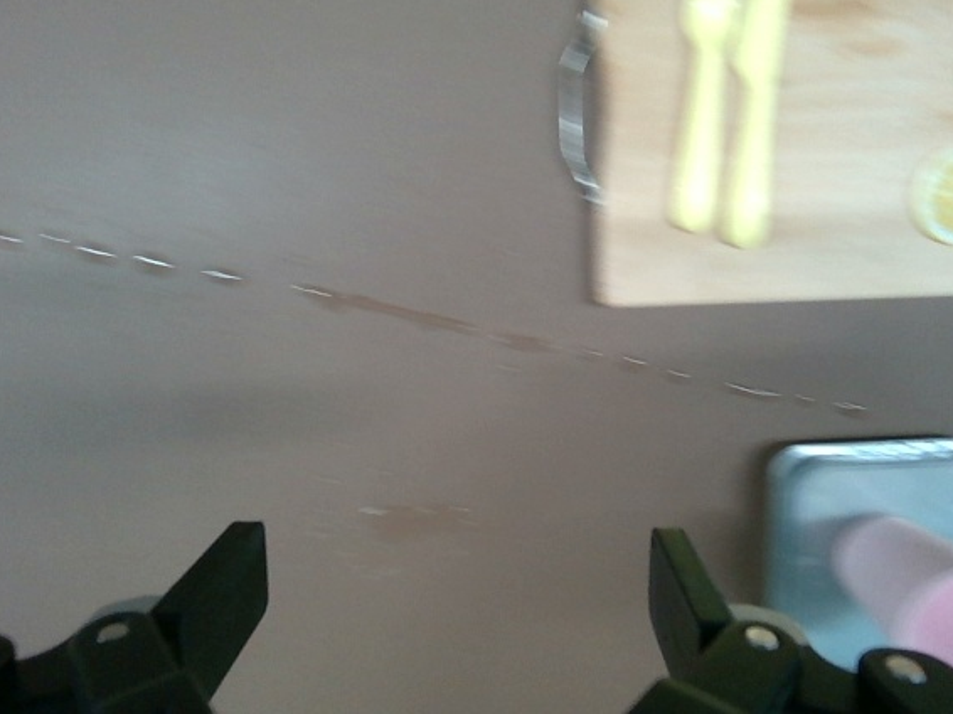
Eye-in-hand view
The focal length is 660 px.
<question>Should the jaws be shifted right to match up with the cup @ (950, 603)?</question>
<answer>Yes.</answer>
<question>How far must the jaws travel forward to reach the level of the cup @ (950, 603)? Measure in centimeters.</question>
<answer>About 15.6 centimeters.</answer>
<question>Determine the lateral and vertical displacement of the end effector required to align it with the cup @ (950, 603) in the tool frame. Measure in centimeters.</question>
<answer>Right by 23.8 centimeters, then down by 9.7 centimeters.</answer>
